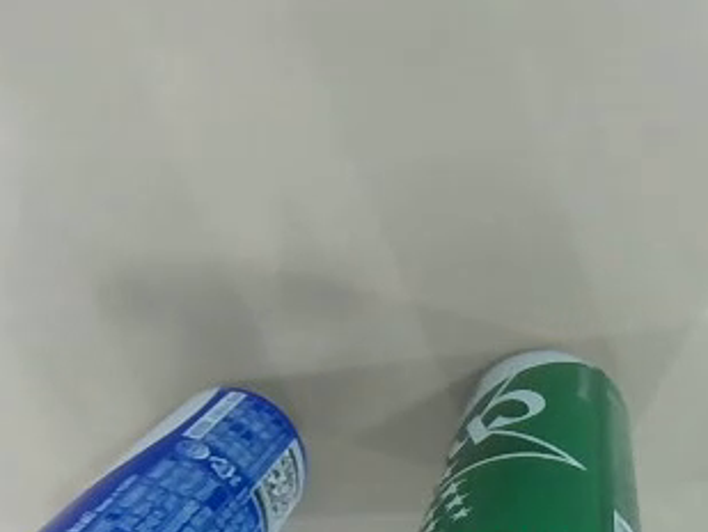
**What's the distance from my viewpoint to the surface at (x=644, y=10)?**
0.224 metres

**What's the distance from my viewpoint to the surface at (x=651, y=452)?**
0.247 metres

**What's the distance from my viewpoint to the surface at (x=67, y=356)?**
0.297 metres

**What's the distance from my viewpoint to the surface at (x=624, y=200)?**
0.235 metres

**What's the distance from my viewpoint to the surface at (x=425, y=462)?**
0.268 metres

**What's the distance from my viewpoint to the surface at (x=493, y=393)?**
0.219 metres

**How far is the surface at (x=683, y=127) from me, looking through this camera?**
0.227 metres

